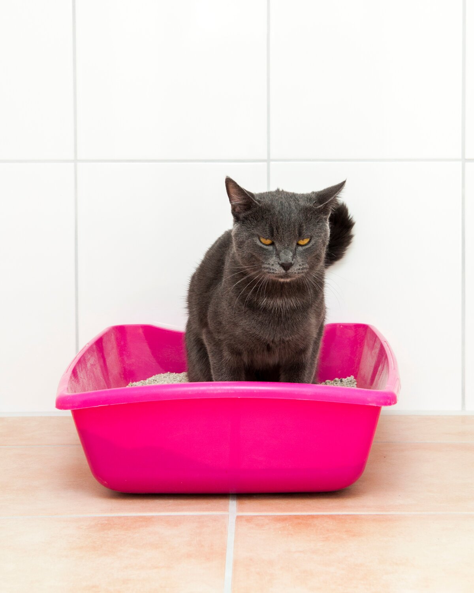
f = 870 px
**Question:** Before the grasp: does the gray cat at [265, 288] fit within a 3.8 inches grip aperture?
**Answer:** No

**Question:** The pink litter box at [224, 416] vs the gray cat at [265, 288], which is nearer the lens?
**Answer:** pink litter box

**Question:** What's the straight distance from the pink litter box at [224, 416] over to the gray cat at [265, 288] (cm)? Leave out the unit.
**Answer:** 19.4

